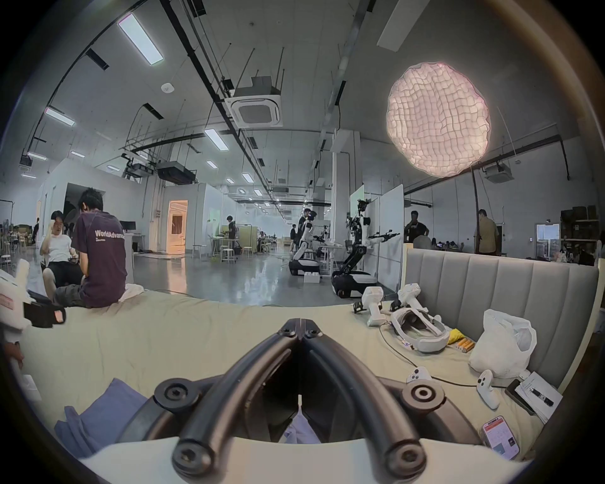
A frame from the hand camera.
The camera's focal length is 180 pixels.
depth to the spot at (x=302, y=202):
737.3 cm
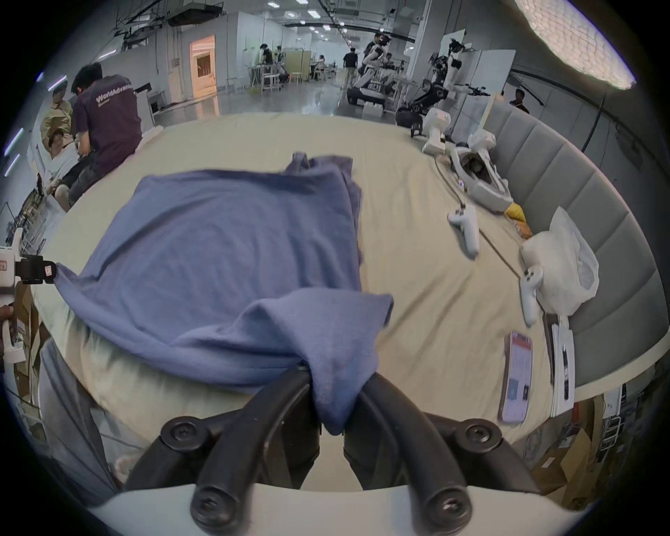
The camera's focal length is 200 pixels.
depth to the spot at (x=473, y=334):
25.2 cm
